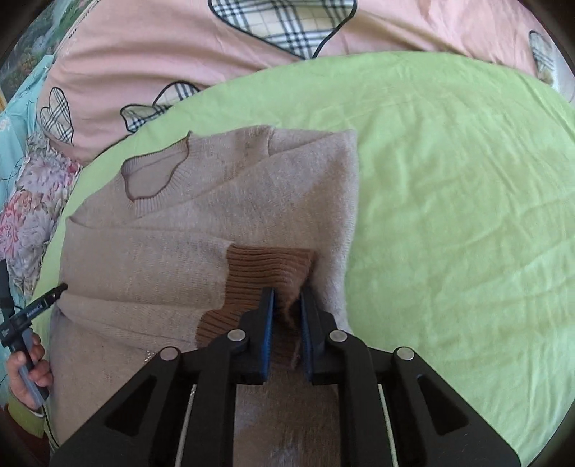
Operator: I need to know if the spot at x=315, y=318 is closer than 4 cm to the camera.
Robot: no
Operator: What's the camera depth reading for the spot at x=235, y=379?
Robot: Maybe 6.2 cm.
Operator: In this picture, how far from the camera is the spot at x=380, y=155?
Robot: 17.0 cm from the camera.
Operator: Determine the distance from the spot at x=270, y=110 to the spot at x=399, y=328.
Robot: Approximately 26.2 cm.
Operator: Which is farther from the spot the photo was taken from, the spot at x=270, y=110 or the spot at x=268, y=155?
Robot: Farther: the spot at x=270, y=110
